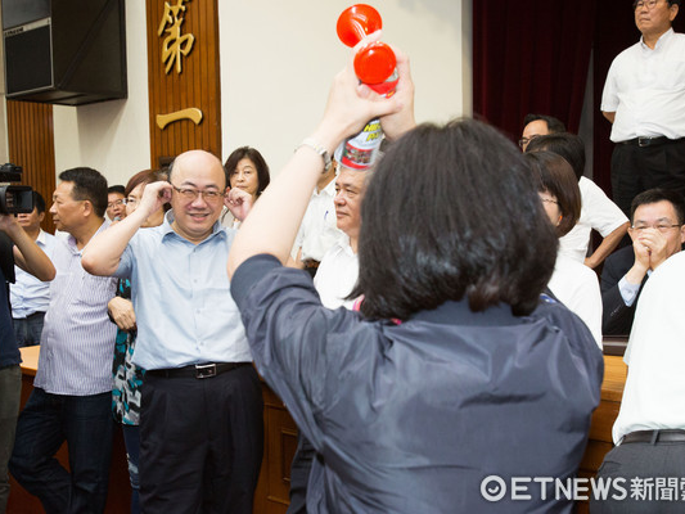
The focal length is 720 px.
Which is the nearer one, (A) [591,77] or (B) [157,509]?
(B) [157,509]

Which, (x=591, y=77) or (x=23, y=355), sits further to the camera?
(x=591, y=77)

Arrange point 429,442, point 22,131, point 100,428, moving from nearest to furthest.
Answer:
1. point 429,442
2. point 100,428
3. point 22,131

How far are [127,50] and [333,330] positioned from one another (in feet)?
17.7

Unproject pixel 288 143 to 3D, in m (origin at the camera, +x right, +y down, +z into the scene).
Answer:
(-0.36, -0.76, 4.85)

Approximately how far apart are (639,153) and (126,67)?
12.8 ft

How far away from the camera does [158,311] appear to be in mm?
2162

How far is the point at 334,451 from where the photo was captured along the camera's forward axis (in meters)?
0.86

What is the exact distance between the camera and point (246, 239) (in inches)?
36.5

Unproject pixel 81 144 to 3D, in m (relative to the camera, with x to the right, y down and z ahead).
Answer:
(-2.25, -0.97, 6.20)

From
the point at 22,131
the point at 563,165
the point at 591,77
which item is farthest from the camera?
the point at 22,131

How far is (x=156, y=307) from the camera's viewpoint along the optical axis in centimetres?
217

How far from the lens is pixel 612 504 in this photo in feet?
4.18

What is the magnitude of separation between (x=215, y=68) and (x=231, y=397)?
3.46m

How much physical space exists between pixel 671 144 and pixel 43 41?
4413mm

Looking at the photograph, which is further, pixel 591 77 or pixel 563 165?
pixel 591 77

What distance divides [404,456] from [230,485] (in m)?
1.44

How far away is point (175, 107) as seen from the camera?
5368 mm

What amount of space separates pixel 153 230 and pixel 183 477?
765 millimetres

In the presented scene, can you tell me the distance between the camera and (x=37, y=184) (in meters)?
6.72

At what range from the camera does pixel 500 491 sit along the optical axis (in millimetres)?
872

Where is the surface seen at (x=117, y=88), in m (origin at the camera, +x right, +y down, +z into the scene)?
(-1.78, -1.34, 5.68)

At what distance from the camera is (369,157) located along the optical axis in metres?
1.19
